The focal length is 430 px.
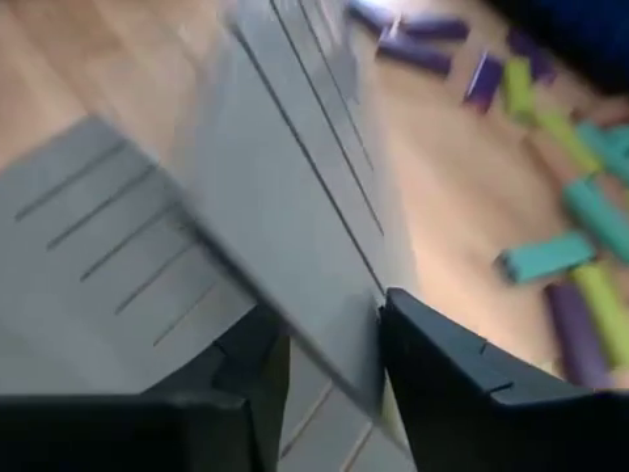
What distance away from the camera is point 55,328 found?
0.801 ft

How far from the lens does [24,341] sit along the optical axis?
0.24 metres

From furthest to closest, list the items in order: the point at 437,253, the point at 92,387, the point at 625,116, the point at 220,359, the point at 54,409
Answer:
the point at 625,116 → the point at 437,253 → the point at 92,387 → the point at 220,359 → the point at 54,409

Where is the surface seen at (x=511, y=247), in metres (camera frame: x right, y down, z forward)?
(0.156, 0.009, 0.341)

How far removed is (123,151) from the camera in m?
0.31

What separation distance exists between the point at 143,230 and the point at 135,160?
2.37 inches

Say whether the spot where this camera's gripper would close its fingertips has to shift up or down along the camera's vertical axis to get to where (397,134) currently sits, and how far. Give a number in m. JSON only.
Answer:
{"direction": "up", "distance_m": 0.109}

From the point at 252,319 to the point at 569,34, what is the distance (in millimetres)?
543

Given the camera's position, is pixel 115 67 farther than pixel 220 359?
Yes

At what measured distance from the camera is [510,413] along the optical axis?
2.12 inches

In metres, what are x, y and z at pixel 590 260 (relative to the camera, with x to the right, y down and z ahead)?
(0.218, 0.019, 0.341)

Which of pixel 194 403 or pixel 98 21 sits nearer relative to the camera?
pixel 194 403

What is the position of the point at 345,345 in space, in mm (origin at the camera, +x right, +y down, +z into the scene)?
(7, 25, 96)

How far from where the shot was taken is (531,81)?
0.45 m

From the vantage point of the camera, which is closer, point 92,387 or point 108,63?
point 92,387

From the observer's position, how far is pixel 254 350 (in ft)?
0.23

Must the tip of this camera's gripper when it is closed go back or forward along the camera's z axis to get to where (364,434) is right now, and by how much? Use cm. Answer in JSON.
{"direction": "forward", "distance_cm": 14.1}

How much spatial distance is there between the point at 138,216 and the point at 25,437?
10.84 inches

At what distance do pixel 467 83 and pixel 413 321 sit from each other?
0.41 m

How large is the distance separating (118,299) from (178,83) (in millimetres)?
197

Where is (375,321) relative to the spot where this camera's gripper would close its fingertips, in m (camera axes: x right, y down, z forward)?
(0.009, 0.004, 0.004)

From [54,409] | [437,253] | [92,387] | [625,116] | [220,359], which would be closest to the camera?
[54,409]

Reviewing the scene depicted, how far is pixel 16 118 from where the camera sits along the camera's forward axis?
30.9 centimetres

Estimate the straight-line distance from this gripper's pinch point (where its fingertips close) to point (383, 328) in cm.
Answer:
1.2

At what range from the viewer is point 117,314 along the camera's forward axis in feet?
0.84

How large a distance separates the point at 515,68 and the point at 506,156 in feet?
0.38

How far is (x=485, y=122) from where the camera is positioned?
1.341 feet
